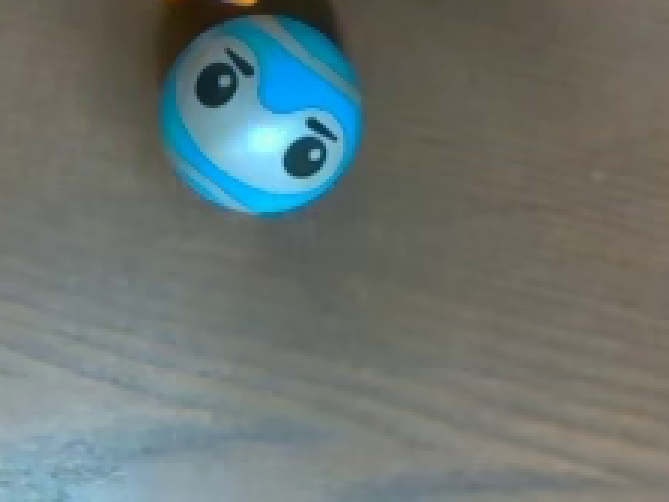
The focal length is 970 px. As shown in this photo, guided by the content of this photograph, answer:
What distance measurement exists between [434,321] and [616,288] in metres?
0.063

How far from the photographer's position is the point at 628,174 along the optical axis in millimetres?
334

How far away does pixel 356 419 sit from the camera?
32.1cm

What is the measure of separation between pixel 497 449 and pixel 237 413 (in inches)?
3.36

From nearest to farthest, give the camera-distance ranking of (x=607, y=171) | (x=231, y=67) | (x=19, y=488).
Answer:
(x=231, y=67)
(x=19, y=488)
(x=607, y=171)

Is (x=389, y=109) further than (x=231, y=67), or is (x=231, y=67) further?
(x=389, y=109)

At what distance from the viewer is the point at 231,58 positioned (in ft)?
0.848

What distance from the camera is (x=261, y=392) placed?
0.316m

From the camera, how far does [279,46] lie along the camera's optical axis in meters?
0.261

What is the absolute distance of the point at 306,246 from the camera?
0.318m

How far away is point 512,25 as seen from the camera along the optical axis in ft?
1.078

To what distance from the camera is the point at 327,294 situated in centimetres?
31.9

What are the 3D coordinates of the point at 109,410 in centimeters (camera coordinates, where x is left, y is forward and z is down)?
(7.2, 31.0, 5.0)

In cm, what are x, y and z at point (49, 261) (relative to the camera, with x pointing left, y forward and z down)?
(9.1, 30.7, 0.3)

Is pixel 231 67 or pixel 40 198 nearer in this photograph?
pixel 231 67

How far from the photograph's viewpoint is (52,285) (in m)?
0.307

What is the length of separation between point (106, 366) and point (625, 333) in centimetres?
17.1

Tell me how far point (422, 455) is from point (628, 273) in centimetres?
9.2

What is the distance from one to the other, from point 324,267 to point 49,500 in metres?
0.113

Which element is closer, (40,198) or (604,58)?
(40,198)

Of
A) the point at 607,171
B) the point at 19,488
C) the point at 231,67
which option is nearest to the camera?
the point at 231,67

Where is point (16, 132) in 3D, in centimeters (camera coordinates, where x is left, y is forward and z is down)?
(10.3, 30.5, -3.8)

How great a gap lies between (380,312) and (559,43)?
0.362ft
